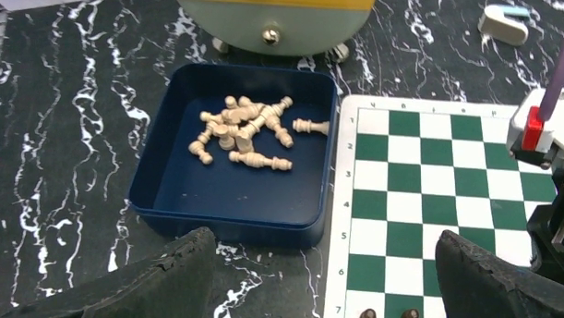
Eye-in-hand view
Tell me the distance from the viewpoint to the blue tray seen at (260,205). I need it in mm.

Estimated at 422 millimetres.

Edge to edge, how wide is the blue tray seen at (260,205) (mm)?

That'd be about 191 millimetres.

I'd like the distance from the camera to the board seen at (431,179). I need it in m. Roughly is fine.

Around 0.44 metres.

